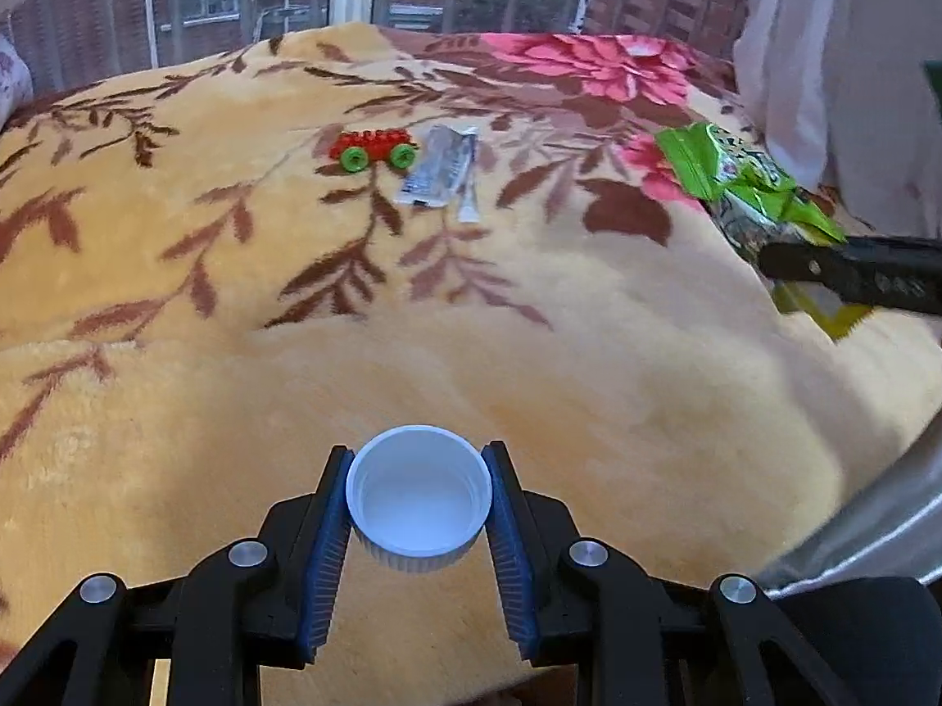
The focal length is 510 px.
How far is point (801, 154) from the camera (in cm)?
50.5
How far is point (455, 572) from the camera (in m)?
0.172
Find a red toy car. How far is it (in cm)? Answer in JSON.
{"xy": [378, 146], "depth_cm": 37.0}
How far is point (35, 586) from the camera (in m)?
0.135
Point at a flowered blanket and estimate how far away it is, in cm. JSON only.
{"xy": [155, 308], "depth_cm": 26.6}
